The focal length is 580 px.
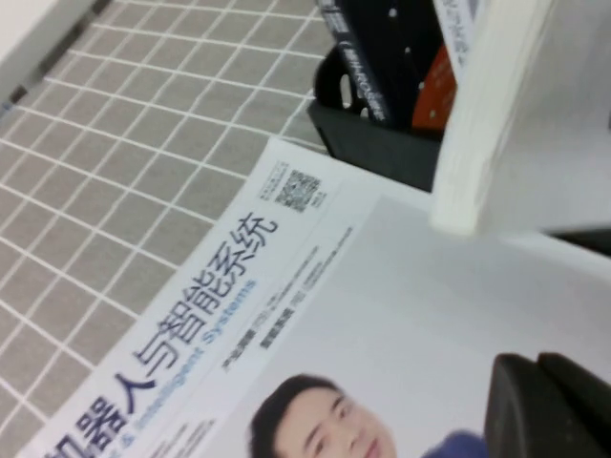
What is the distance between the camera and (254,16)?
42.6 cm

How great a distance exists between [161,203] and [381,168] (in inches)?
5.82

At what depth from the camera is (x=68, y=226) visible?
0.387 m

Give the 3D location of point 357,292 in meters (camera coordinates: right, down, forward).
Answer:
(0.026, 0.024, 0.276)

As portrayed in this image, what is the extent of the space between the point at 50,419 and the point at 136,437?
61mm

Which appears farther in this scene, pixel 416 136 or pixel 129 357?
pixel 129 357

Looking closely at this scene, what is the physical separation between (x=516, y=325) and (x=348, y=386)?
75 mm

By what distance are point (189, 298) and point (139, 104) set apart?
182 millimetres

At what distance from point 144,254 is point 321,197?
11.6cm

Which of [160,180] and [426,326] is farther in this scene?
[160,180]

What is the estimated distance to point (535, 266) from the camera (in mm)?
248

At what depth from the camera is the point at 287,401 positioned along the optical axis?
0.854ft

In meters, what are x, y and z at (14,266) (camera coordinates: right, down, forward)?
(-0.191, 0.017, 0.386)

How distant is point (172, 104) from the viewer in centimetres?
41.0

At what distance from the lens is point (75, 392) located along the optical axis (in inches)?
12.20

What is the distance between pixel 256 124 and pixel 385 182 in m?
0.110

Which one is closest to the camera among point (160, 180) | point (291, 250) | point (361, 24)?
point (361, 24)

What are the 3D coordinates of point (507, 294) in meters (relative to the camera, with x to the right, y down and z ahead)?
(0.087, 0.023, 0.248)

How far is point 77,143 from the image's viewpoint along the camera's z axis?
43.1 centimetres

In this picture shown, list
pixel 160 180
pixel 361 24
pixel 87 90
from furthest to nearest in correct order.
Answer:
pixel 87 90, pixel 160 180, pixel 361 24

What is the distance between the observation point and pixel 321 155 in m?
0.326

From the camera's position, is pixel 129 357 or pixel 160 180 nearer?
pixel 129 357

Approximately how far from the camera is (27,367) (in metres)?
0.336
